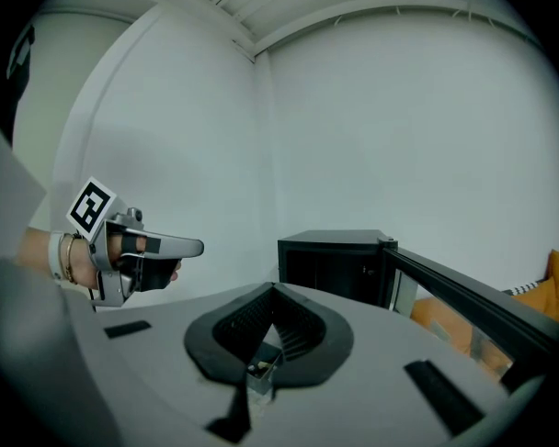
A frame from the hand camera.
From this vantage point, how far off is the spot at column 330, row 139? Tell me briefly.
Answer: Roughly 27.2 inches from the viewpoint.
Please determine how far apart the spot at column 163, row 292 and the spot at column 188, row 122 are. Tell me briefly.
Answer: The distance is about 30.5 inches.
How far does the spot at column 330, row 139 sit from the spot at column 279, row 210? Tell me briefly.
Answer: 20.6 inches
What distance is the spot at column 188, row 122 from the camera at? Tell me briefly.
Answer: Somewhere near 19.7 inches.
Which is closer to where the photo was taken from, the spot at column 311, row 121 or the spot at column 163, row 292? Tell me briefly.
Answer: It's the spot at column 163, row 292.
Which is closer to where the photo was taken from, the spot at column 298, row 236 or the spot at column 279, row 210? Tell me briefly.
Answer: It's the spot at column 298, row 236.
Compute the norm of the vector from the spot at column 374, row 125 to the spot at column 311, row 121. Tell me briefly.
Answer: My estimate is 14.7 inches.
